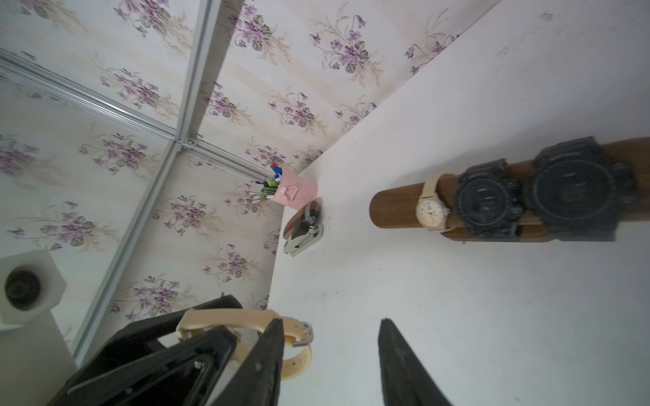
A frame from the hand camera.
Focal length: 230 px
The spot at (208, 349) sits 12.8 cm from the camera.
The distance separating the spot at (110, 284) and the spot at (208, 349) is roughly 61.5 cm.
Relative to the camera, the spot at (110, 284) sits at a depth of 53.7 cm.
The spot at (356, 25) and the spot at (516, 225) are 44.6 cm apart.
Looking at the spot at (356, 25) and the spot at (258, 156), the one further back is the spot at (258, 156).
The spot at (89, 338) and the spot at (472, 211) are 75.4 cm apart.
